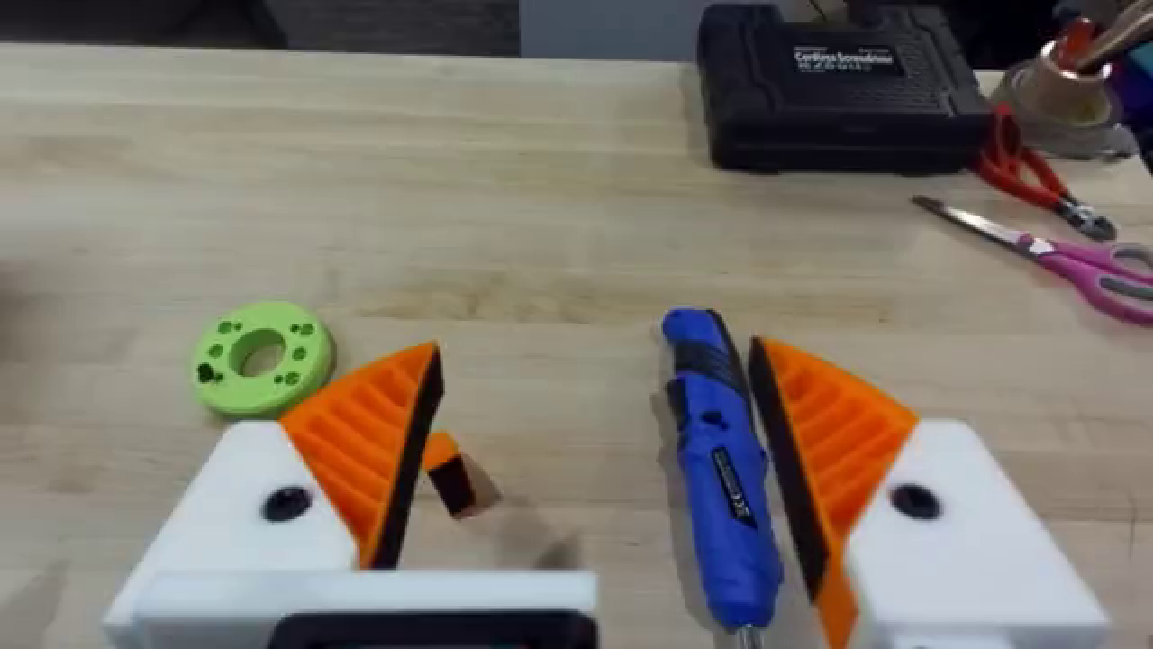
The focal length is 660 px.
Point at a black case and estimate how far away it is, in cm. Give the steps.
Pixel: (835, 96)
Opposite edges: (702, 87), (978, 92)
Apparent span = √((978 − 702)² + (92 − 87)²) = 276 px
True span ≈ 22.8 cm
Distance = focal length × true span ÷ apparent span = 660 × 22.8 ÷ 276 = 54.5 cm
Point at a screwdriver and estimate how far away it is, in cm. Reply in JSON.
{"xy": [723, 458], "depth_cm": 39.0}
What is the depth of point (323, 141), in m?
0.591
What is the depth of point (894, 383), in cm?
46.9
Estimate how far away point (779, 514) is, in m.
0.417
